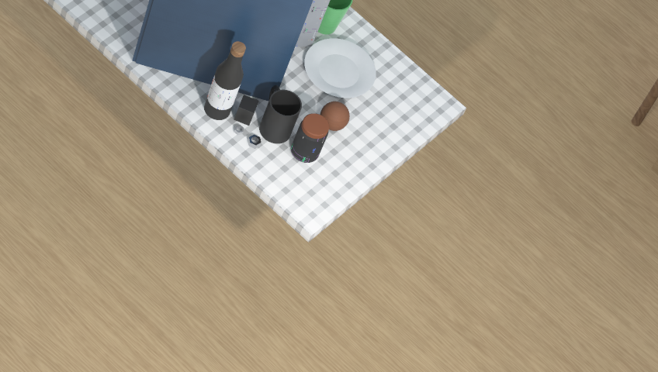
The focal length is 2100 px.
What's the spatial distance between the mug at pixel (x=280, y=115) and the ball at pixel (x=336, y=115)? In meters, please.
0.15
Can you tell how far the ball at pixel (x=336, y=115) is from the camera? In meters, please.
4.68
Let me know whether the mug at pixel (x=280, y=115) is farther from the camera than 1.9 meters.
yes
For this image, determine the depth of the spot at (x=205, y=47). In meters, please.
4.61
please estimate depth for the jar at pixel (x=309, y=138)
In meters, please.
4.58
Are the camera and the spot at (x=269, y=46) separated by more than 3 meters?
yes
